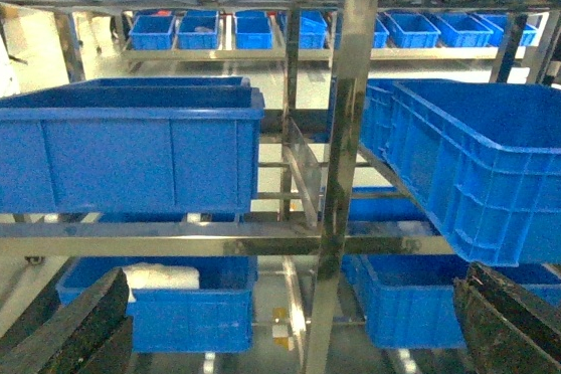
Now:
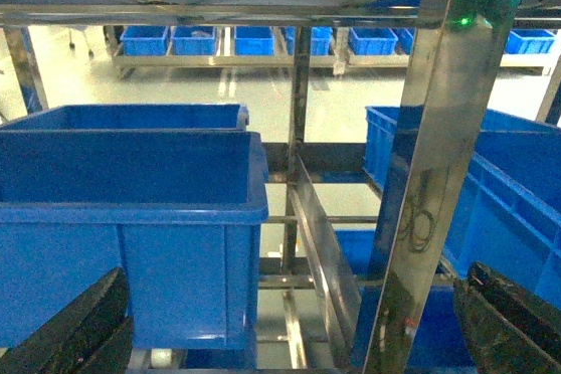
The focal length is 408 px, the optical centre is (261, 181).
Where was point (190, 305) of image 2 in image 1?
[213, 178]
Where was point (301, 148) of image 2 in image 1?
[293, 113]
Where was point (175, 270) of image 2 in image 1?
[204, 153]
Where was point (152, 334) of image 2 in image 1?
[187, 201]
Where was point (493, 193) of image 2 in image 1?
[415, 111]
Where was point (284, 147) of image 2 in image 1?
[279, 113]
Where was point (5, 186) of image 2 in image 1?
hidden
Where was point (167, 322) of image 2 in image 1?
[197, 191]
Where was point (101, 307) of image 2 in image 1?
on the gripper
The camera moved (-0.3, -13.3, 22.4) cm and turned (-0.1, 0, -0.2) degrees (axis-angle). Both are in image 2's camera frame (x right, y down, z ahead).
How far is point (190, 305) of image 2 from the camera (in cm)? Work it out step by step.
Same point in image 1: (213, 178)
Lens distortion: small
Without the rotation = (213, 178) rotated by (0.1, 0, 0.2) degrees = (213, 177)
Disparity in y = 177 - 305 = -128 px
Pixels from centre = 177 - 181 = -4 px
Depth = (focal length × move down - pixels from centre × move ahead) / disparity = (408 × (-13.3) - (-4) × 22.4) / (-128) = (-5426.4 - (-89.6)) / (-128) = -5336.8 / (-128) = 41.7 cm
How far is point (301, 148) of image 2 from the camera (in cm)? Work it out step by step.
Same point in image 1: (293, 113)
Lens distortion: small
Without the rotation = (293, 113) rotated by (0.1, 0, 0.2) degrees = (293, 112)
Disparity in y = 112 - 148 = -36 px
Pixels from centre = 112 - 181 = -69 px
Depth = (focal length × move down - pixels from centre × move ahead) / disparity = (408 × (-13.3) - (-69) × 22.4) / (-36) = (-5426.4 - (-1545.6)) / (-36) = -3880.8 / (-36) = 107.8 cm
